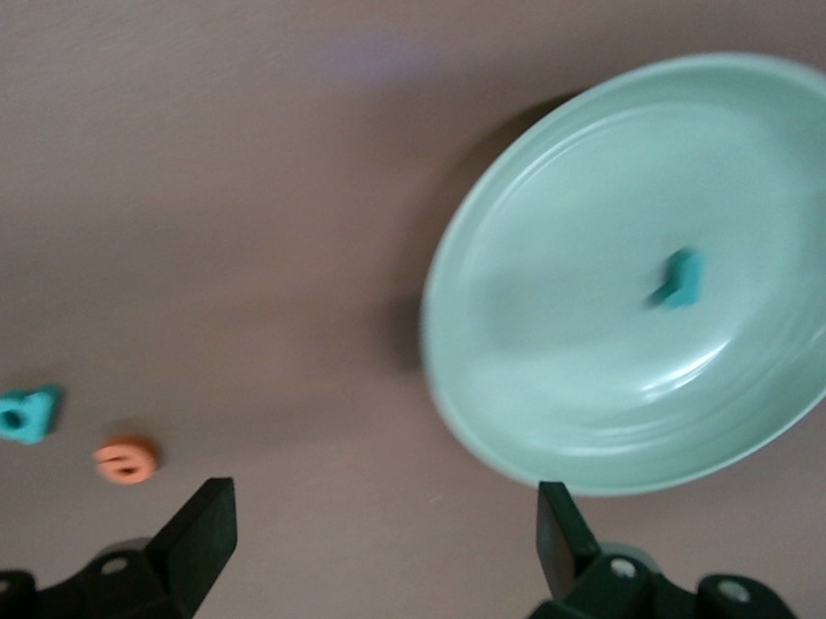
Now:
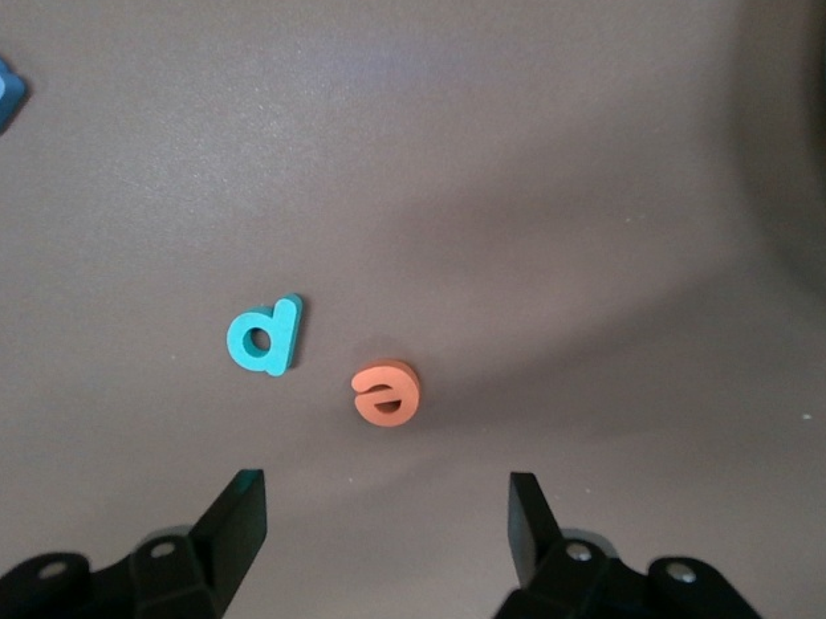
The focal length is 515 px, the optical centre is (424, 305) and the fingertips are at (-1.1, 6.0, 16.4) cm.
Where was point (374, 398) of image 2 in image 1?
[116, 465]
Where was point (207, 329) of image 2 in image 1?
out of view
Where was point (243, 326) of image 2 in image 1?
out of view
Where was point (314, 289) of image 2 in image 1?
[68, 384]
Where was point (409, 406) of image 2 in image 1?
[143, 473]
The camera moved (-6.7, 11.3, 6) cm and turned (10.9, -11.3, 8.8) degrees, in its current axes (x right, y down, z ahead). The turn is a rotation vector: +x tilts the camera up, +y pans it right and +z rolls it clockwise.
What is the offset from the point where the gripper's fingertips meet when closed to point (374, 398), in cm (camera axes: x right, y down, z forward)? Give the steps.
Same point in image 1: (116, 465)
Lens distortion: small
Corrected for the turn = (116, 465) rotated by (-10.9, 11.3, -8.8) degrees = (255, 599)
Shift in y = 599 - 398 = 201 px
Pixels from centre = 599 - 305 = 294 px
Depth = (focal length * move down - pixels from centre * move ahead) / shift = (515 * 11.3 - 294 * 6) / 201 = (5819.5 - 1764) / 201 = 4055.5 / 201 = 20.2 cm
Right of the camera = (x - centre x) * depth / focal length = (374 - 424) * 20.2 / 515 = -2.0 cm
Down from the camera = (y - centre y) * depth / focal length = (398 - 305) * 20.2 / 515 = 3.6 cm
From the fingertips = (right, down, depth) - fingertips = (-2.0, 3.6, 20.2) - (-1.1, 6.0, 16.4) = (-0.9, -2.4, 3.8) cm
Would the fingertips close on that exact spot? no
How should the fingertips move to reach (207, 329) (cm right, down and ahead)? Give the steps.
Same point in image 1: out of view, so can't triangulate
Depth: about 20.2 cm
Right of the camera = (x - centre x) * depth / focal length = (207 - 424) * 20.2 / 515 = -8.5 cm
Down from the camera = (y - centre y) * depth / focal length = (329 - 305) * 20.2 / 515 = 0.9 cm
From the fingertips = (right, down, depth) - fingertips = (-8.5, 0.9, 20.2) - (-1.1, 6.0, 16.4) = (-7.4, -5.1, 3.8) cm
Would the fingertips close on that exact spot? no
